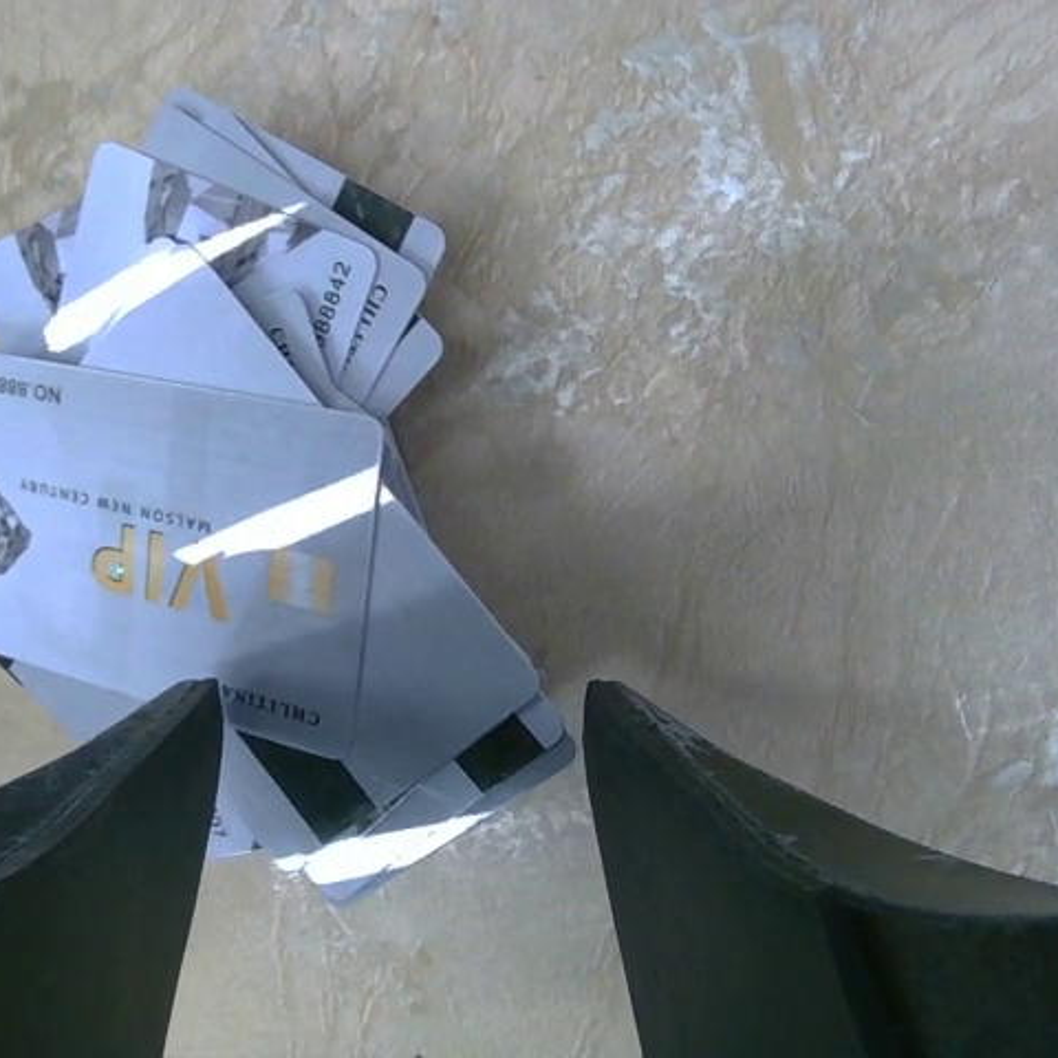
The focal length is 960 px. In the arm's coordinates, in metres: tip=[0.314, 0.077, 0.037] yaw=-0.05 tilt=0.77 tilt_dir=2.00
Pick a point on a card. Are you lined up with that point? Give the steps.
Card: at (181, 142)
Spot straight below the gripper: (398, 711)
Error right in the picture ≈ -0.036 m
Error up in the picture ≈ 0.088 m
Picture right, in the arm's axes = (cos(yaw), sin(yaw)) = (cos(-0.05), sin(-0.05)) = (0.999, -0.050)
Picture up, in the arm's axes = (-sin(yaw), cos(yaw)) = (0.050, 0.999)
Move = error right × picture right + error up × picture up = -0.036 × (0.999, -0.050) + 0.088 × (0.050, 0.999) = (-0.032, 0.090) m
Goal = tip + move = (0.314, 0.077) + (-0.032, 0.090) = (0.282, 0.167) m
Length of the move = √((-0.032)² + 0.090²) = 0.096 m
Lined up (within 0.02 m)? 0.096 ≥ 0.02, so no
